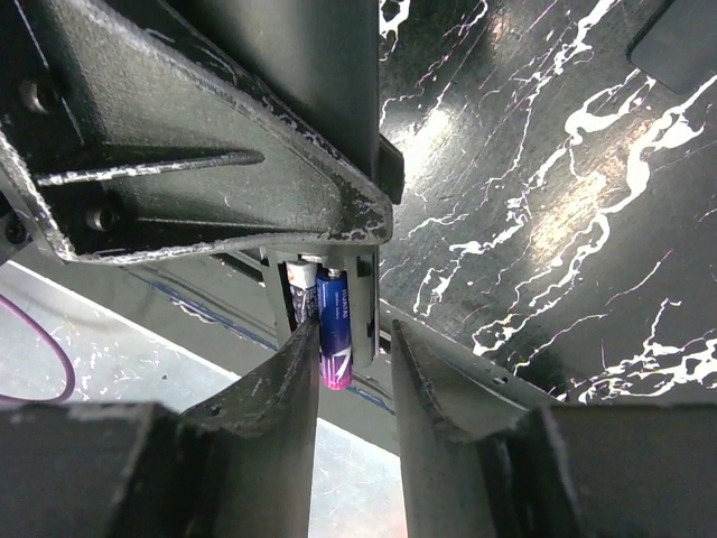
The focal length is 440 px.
- Let me know the depth of the spot at pixel <360, 158>. Answer in m.
- Maybe 0.105 m.
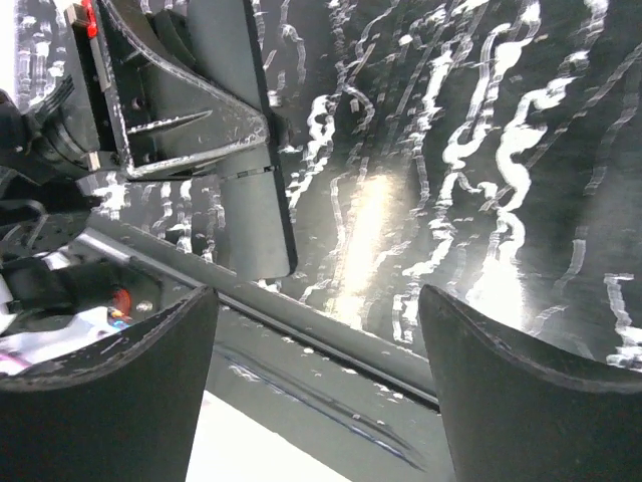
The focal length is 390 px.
- Let me know the depth of the spot at pixel <158, 125>. Answer in m.
- Maybe 0.207 m.
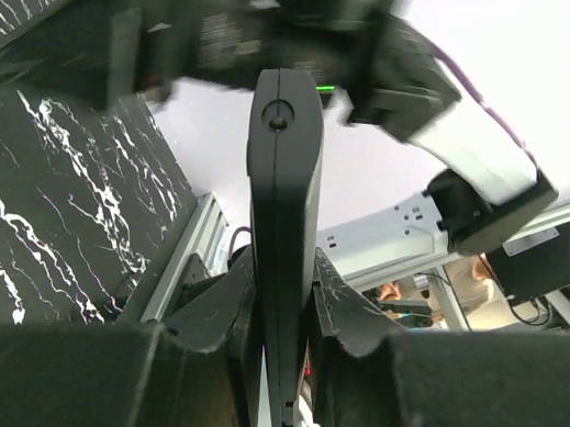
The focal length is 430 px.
- Let me know the depth of the spot at pixel <388, 120>. Answer in m.
- Maybe 0.295 m.
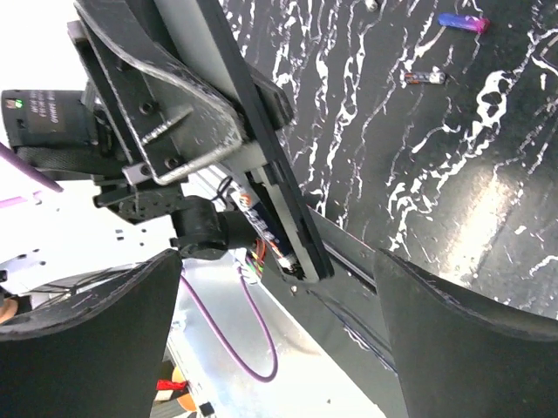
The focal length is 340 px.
- Let me know the depth of the spot at pixel <486, 191>. Answer in m.
- Maybe 0.290 m.
